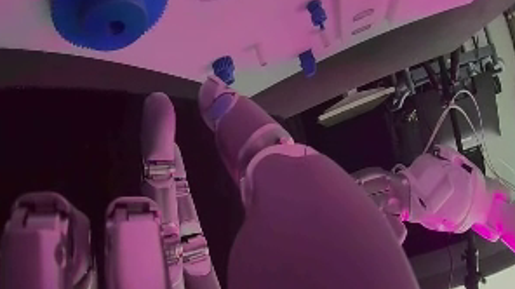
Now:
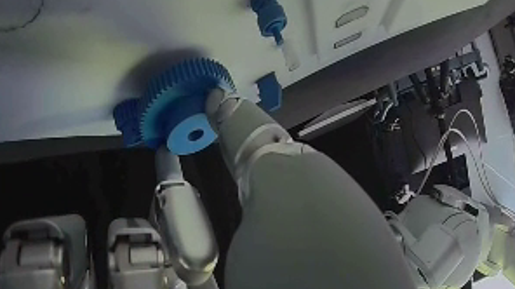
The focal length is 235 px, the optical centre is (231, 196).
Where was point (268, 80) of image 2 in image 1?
[307, 55]
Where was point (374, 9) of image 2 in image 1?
[378, 10]
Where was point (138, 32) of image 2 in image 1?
[251, 15]
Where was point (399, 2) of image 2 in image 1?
[395, 6]
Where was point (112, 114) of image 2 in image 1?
[211, 64]
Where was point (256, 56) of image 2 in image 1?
[301, 37]
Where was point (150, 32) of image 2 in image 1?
[256, 16]
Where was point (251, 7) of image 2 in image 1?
[307, 9]
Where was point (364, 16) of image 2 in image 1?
[371, 14]
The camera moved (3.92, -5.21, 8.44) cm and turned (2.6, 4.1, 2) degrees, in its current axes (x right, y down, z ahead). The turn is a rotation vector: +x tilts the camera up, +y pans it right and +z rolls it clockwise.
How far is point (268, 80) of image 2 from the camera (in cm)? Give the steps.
Same point in image 1: (307, 55)
Lens distortion: too large to triangulate
Estimated depth: about 19.4 cm
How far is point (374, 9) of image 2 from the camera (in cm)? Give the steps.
Same point in image 1: (378, 10)
Lens distortion: too large to triangulate
Estimated depth: about 11.9 cm
